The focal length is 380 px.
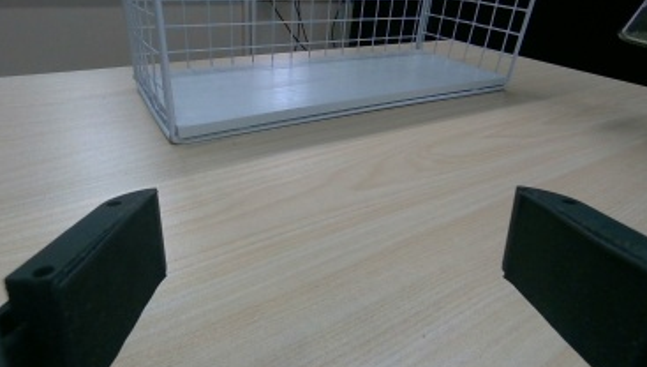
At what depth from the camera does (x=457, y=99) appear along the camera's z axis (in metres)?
0.424

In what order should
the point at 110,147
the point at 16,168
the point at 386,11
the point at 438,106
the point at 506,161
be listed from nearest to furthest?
1. the point at 16,168
2. the point at 110,147
3. the point at 506,161
4. the point at 438,106
5. the point at 386,11

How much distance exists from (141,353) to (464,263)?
0.152m

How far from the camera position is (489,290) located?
0.184 m

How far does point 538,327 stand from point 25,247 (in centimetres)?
23.9

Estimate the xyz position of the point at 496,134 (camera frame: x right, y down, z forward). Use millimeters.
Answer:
(152, -43, 345)

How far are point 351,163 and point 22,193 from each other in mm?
209

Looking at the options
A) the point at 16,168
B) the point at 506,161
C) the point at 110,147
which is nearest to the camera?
the point at 16,168

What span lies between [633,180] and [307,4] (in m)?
1.705

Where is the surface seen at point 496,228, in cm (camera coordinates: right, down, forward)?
(9.9, 2.6, 22.6)

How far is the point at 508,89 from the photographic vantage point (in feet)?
1.557

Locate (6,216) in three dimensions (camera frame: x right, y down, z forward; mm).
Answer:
(-172, 18, 197)

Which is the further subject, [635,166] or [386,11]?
[386,11]

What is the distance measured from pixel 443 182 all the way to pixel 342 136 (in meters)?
0.092

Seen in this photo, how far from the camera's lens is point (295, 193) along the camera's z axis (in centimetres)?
24.0

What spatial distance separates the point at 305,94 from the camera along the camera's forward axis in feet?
1.323

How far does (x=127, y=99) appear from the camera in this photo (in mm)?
352

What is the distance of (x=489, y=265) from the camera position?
7.81 inches

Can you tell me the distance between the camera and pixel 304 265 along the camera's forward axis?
0.613 feet

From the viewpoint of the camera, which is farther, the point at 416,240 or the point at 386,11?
the point at 386,11

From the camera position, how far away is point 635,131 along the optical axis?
0.380 metres

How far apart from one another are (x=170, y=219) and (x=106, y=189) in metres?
0.054

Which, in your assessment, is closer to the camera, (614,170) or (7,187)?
(7,187)
